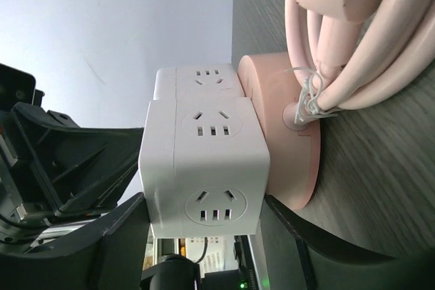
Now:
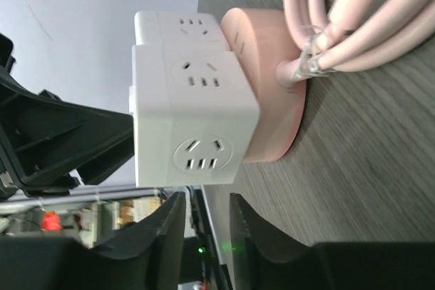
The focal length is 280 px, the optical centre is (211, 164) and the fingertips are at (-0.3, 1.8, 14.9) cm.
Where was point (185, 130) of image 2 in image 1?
[191, 182]
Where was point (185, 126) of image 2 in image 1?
[190, 178]
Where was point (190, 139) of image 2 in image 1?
[198, 191]
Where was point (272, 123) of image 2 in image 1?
[289, 169]
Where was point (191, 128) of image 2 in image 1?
[197, 180]
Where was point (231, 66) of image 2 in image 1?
[243, 112]
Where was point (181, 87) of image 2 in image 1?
[188, 138]
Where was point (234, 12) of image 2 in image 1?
[244, 60]
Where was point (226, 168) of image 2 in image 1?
[244, 219]
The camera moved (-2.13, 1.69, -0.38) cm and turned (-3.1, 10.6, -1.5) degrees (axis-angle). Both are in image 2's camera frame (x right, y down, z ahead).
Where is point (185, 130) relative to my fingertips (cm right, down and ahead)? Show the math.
Match in image 1: (191, 182)
Lens distortion: small
Corrected for the turn = (191, 182) rotated by (3.1, -10.6, 1.5) degrees = (137, 166)
Disparity in x = 137 - 185 = -48 px
Pixels from centre = 137 - 211 = -74 px
Depth = (focal length * move right - pixels from centre * move ahead) / disparity = (280 * (-2.13) - (-74) * (-0.38)) / (-48) = (-596.4 - 28.12) / (-48) = -624.52 / (-48) = 13.0 cm
Right of the camera = (x - centre x) * depth / focal length = (185 - 211) * 13.0 / 280 = -1.2 cm
Down from the camera = (y - centre y) * depth / focal length = (130 - 164) * 13.0 / 280 = -1.6 cm
Offset = (right, down, depth) - fingertips = (-1.2, -1.6, 13.0) - (-0.3, 1.8, 14.9) = (-0.9, -3.4, -1.9) cm
Between the fingers? no
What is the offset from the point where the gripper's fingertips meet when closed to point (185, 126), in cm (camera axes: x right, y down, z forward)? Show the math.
Match in image 1: (190, 178)
Lens distortion: small
Corrected for the turn = (190, 178) rotated by (3.1, -10.6, 1.5) degrees = (136, 162)
Disparity in x = 136 - 185 = -49 px
Pixels from centre = 136 - 211 = -75 px
Depth = (focal length * move right - pixels from centre * move ahead) / disparity = (280 * (-2.13) - (-75) * (-0.38)) / (-49) = (-596.4 - 28.5) / (-49) = -624.9 / (-49) = 12.8 cm
Right of the camera = (x - centre x) * depth / focal length = (185 - 211) * 12.8 / 280 = -1.2 cm
Down from the camera = (y - centre y) * depth / focal length = (126 - 164) * 12.8 / 280 = -1.7 cm
Offset = (right, down, depth) - fingertips = (-1.2, -1.7, 12.8) - (-0.3, 1.8, 14.9) = (-0.9, -3.5, -2.1) cm
Between the fingers? no
